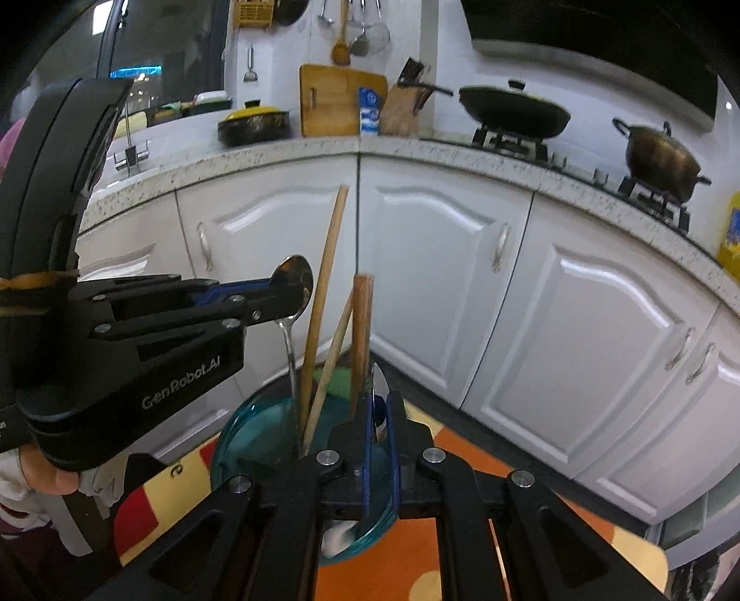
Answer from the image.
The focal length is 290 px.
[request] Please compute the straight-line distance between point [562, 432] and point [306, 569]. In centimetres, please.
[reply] 79.5 centimeters
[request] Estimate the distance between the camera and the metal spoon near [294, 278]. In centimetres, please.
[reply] 15.7 centimeters
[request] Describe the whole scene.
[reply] This is a kitchen with white cabinets under a speckled countertop, with pans, a pot and a wooden cutting board on top. In front, two black grippers are at a teal container holding wooden sticks and utensils, which rests on a colourful patterned surface. A hand is partly visible at the left.
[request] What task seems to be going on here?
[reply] Moving kitchen utensils with hand-held grippers
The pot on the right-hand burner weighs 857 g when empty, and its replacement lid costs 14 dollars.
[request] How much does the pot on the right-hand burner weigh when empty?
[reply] 857 g
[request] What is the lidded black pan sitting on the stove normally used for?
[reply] Cooking food
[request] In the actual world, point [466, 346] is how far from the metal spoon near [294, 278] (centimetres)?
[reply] 64.2 centimeters
